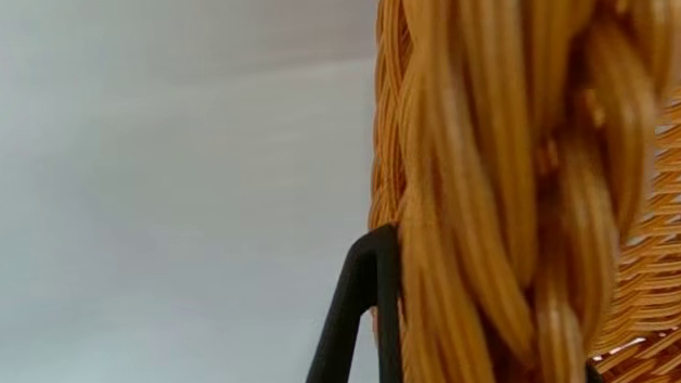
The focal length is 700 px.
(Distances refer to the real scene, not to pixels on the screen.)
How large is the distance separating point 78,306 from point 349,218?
0.084 meters

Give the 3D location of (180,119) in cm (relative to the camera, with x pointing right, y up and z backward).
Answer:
(-4.1, 1.8, -18.9)

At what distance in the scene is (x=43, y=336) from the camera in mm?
203

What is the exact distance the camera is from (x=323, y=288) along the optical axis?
9.18 inches

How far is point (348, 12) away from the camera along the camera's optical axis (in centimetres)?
19.2

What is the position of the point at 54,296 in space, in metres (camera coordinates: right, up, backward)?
(-0.080, -0.030, -0.199)

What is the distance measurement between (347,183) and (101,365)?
0.094m

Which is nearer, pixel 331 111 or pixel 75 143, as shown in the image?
pixel 75 143

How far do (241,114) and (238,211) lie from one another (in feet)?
0.097

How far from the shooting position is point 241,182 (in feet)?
0.670

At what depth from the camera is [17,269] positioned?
7.53 inches

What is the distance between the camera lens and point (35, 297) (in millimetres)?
197

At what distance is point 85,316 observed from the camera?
20.6 cm

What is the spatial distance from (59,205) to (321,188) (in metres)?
0.073

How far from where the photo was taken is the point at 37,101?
0.174 meters

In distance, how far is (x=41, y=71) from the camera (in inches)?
6.73

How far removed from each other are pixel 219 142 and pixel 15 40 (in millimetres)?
54

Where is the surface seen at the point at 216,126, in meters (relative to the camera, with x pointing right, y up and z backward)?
(-0.033, 0.017, -0.194)

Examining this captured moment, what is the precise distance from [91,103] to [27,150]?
0.063ft
